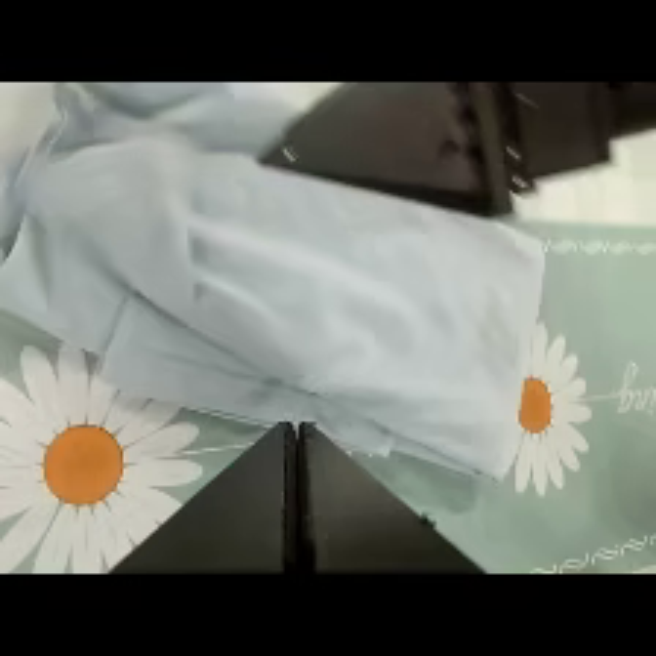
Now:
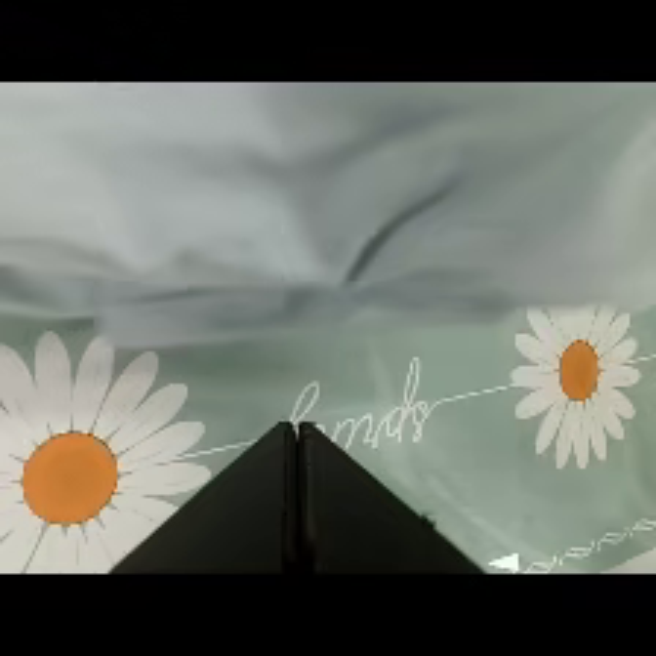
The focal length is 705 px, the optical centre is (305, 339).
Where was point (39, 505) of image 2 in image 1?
[56, 485]
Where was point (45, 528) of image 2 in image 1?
[60, 507]
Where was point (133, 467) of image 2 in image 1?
[137, 459]
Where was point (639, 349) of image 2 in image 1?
[588, 390]
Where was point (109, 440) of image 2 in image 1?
[117, 435]
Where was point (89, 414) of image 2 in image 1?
[101, 411]
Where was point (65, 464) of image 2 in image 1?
[80, 452]
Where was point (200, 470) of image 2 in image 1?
[194, 467]
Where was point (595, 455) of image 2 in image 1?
[554, 483]
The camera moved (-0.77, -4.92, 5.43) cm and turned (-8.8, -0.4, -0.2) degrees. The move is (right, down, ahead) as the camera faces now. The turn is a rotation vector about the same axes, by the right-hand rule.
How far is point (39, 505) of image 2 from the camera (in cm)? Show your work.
Match in image 1: (56, 485)
Lens distortion: small
Corrected for the turn = (56, 485) rotated by (8.8, 0.4, 0.2) degrees = (66, 374)
Shift in y = 374 - 505 = -131 px
Pixels from centre = 374 - 339 = 35 px
Depth = (focal length · move down - pixels from centre · move ahead) / shift = (705 · (-4.92) - 35 · 5.43) / (-131) = (-3468.6 - 190.05) / (-131) = -3658.65 / (-131) = 27.9 cm
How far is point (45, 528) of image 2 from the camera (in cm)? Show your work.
Match in image 1: (60, 507)
Lens distortion: small
Corrected for the turn = (60, 507) rotated by (8.8, 0.4, 0.2) degrees = (71, 395)
Shift in y = 395 - 528 = -133 px
Pixels from centre = 395 - 339 = 56 px
Depth = (focal length · move down - pixels from centre · move ahead) / shift = (705 · (-4.92) - 56 · 5.43) / (-133) = (-3468.6 - 304.08) / (-133) = -3772.68 / (-133) = 28.4 cm
